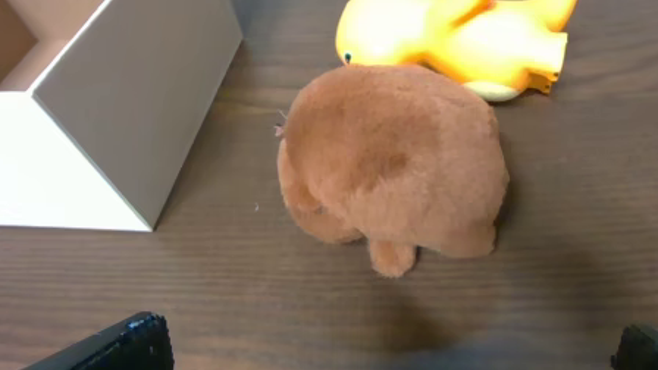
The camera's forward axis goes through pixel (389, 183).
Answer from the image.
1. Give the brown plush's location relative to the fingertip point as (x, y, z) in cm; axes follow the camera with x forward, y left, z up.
(9.5, -0.2, 3.9)
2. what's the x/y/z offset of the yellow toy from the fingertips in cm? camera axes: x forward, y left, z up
(17.3, -4.0, 12.1)
